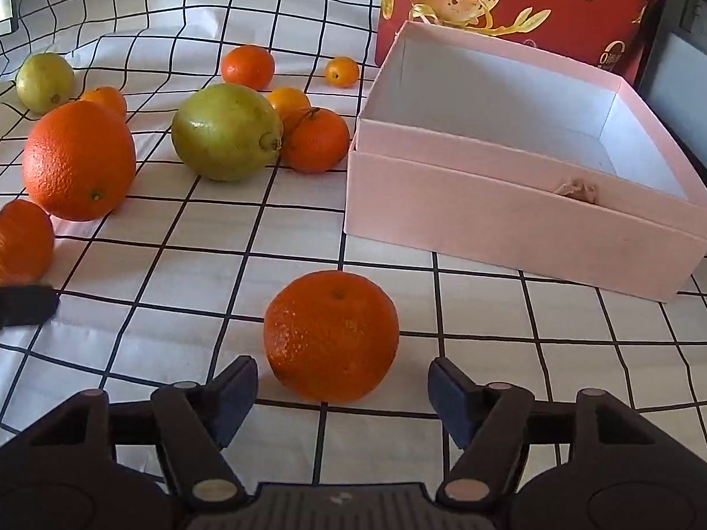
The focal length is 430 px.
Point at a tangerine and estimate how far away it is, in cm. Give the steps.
Location: (331, 329)
Endpoints: (263, 336), (399, 336)
Size in the image = 399 - 263 = 136 px
Physical size ≈ 4.8 cm
Depth = focal length * physical size / size in the image = 430 * 4.8 / 136 = 15.2 cm
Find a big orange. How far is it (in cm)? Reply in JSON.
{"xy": [79, 150], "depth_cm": 18.6}
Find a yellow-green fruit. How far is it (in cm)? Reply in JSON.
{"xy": [226, 130], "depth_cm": 21.4}
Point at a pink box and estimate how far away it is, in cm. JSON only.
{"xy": [500, 163], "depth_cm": 17.8}
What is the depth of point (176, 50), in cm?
36.2
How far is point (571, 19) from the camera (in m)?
0.277
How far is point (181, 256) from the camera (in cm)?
21.3
